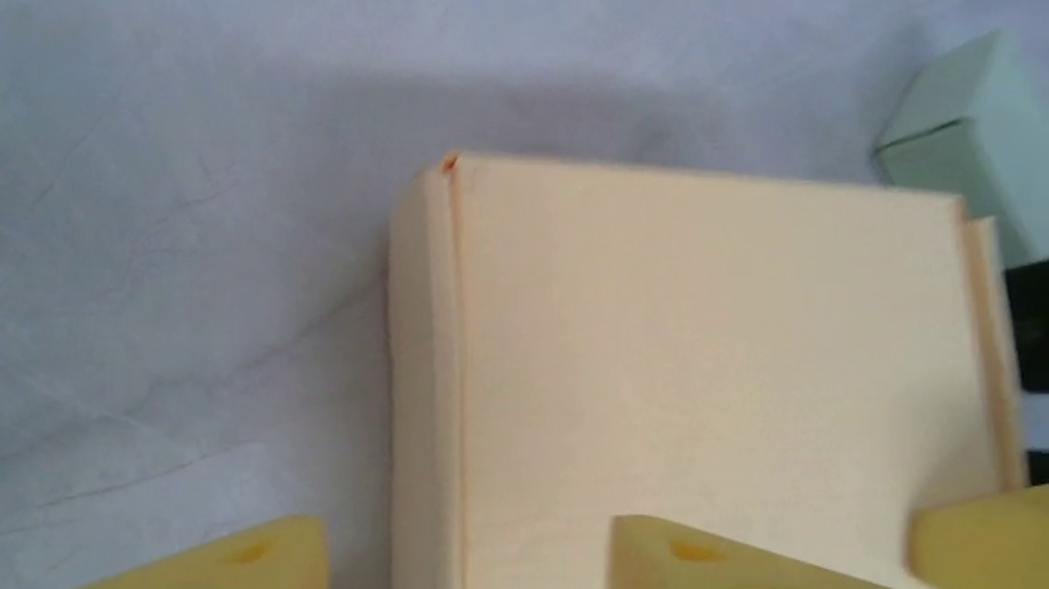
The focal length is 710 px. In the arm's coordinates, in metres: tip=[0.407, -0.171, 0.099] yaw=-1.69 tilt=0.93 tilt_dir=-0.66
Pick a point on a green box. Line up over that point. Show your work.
Green box: at (974, 140)
Spot straight below the gripper: (264, 536)
Offset right in the image ≈ 0.293 m
Offset up in the image ≈ 0.160 m
Image right, in the arm's axes = (cos(yaw), sin(yaw)) = (cos(-1.69), sin(-1.69)) = (-0.119, -0.993)
Image up, in the arm's axes = (-sin(yaw), cos(yaw)) = (0.993, -0.119)
Move = offset right · image right + offset up · image up = 0.293 · (-0.119, -0.993) + 0.160 · (0.993, -0.119) = (0.124, -0.310) m
Target = tip + move = (0.407, -0.171) + (0.124, -0.310) = (0.531, -0.481) m
Distance to move = √(0.124² + (-0.310)²) = 0.334 m
Lined up before the move (within 0.02 m)? 0.334 ≥ 0.02, so no
